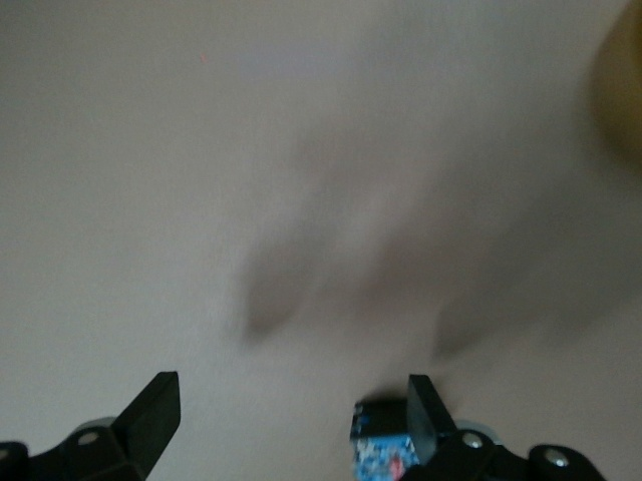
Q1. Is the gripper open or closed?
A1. It's open.

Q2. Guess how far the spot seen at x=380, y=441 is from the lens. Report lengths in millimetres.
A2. roughly 164 millimeters

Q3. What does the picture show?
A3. A black two-fingered gripper is over a plain pale surface with soft shadows, with a small blue-patterned object with a dark top by its right finger and a yellowish-brown rounded object partly in view at the top right.

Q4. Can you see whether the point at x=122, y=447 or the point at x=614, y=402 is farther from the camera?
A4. the point at x=614, y=402

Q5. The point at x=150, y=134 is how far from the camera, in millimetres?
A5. roughly 179 millimeters

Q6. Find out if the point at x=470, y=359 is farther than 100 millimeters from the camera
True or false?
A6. true

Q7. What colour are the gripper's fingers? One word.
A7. Black

